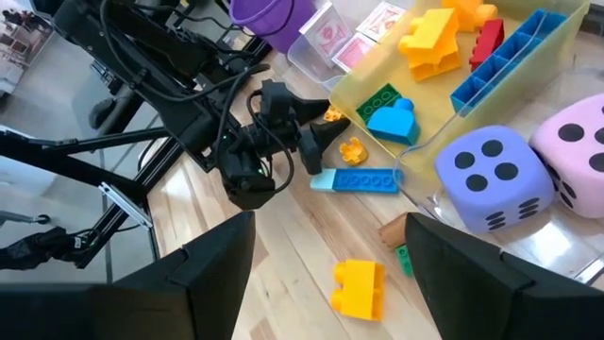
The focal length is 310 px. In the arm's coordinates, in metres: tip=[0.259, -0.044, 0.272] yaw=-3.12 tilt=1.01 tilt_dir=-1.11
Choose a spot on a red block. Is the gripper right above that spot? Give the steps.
Red block: at (489, 39)
Where the gripper would land: (465, 301)
Offset right in the image: about 0.102 m
Offset up in the image: about 0.289 m
Image right, in the arm's axes = (cos(yaw), sin(yaw)) = (cos(-3.12), sin(-3.12)) = (-1.000, -0.022)
Image up, in the arm's axes = (-sin(yaw), cos(yaw)) = (0.022, -1.000)
Move = offset right * image right + offset up * image up = 0.102 * (-1.000, -0.022) + 0.289 * (0.022, -1.000) = (-0.096, -0.291) m
New position = tip + move = (0.259, -0.044) + (-0.096, -0.291) = (0.163, -0.335) m
Distance to move = sqrt((-0.096)^2 + (-0.291)^2) = 0.306 m
Lined up (within 0.02 m)? 0.306 >= 0.02, so no
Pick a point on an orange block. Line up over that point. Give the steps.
Orange block: at (357, 300)
Where the gripper would land: (465, 301)
Offset right in the image: about -0.109 m
Offset up in the image: about 0.005 m
Image right, in the arm's axes = (cos(yaw), sin(yaw)) = (cos(-3.12), sin(-3.12)) = (-1.000, -0.022)
Image up, in the arm's axes = (-sin(yaw), cos(yaw)) = (0.022, -1.000)
Move = offset right * image right + offset up * image up = -0.109 * (-1.000, -0.022) + 0.005 * (0.022, -1.000) = (0.109, -0.003) m
New position = tip + move = (0.259, -0.044) + (0.109, -0.003) = (0.368, -0.047) m
Distance to move = sqrt(0.109^2 + (-0.003)^2) = 0.109 m
Lined up before moving (within 0.02 m)? 0.109 >= 0.02, so no
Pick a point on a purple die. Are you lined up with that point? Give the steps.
Purple die: at (495, 179)
Where the gripper would land: (465, 301)
Offset right in the image: about 0.058 m
Offset up in the image: about 0.088 m
Image right, in the arm's axes = (cos(yaw), sin(yaw)) = (cos(-3.12), sin(-3.12)) = (-1.000, -0.022)
Image up, in the arm's axes = (-sin(yaw), cos(yaw)) = (0.022, -1.000)
Move = offset right * image right + offset up * image up = 0.058 * (-1.000, -0.022) + 0.088 * (0.022, -1.000) = (-0.056, -0.089) m
New position = tip + move = (0.259, -0.044) + (-0.056, -0.089) = (0.203, -0.133) m
Distance to move = sqrt((-0.056)^2 + (-0.089)^2) = 0.105 m
Lined up (within 0.02 m)? 0.105 >= 0.02, so no
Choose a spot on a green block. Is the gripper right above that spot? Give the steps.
Green block: at (382, 99)
Where the gripper would land: (465, 301)
Offset right in the image: about -0.042 m
Offset up in the image: about 0.273 m
Image right, in the arm's axes = (cos(yaw), sin(yaw)) = (cos(-3.12), sin(-3.12)) = (-1.000, -0.022)
Image up, in the arm's axes = (-sin(yaw), cos(yaw)) = (0.022, -1.000)
Move = offset right * image right + offset up * image up = -0.042 * (-1.000, -0.022) + 0.273 * (0.022, -1.000) = (0.048, -0.272) m
New position = tip + move = (0.259, -0.044) + (0.048, -0.272) = (0.307, -0.316) m
Distance to move = sqrt(0.048^2 + (-0.272)^2) = 0.276 m
Lined up (within 0.02 m)? 0.276 >= 0.02, so no
